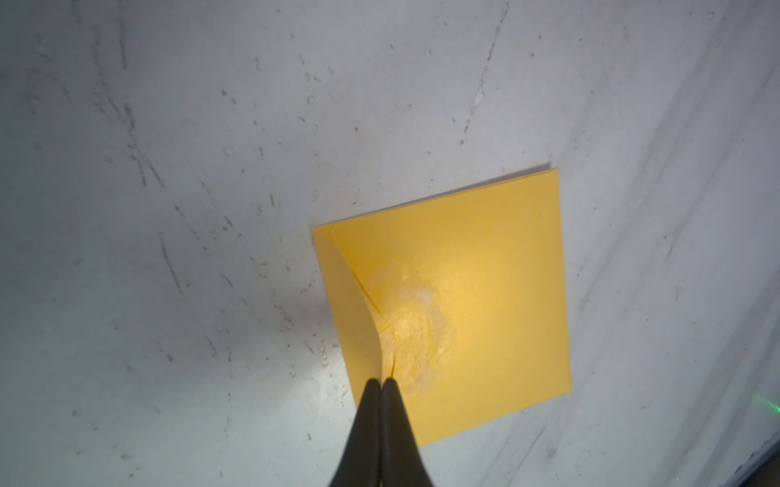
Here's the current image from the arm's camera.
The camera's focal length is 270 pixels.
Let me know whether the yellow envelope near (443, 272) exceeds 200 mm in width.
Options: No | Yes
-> No
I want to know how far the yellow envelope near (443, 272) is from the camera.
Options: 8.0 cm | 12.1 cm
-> 12.1 cm
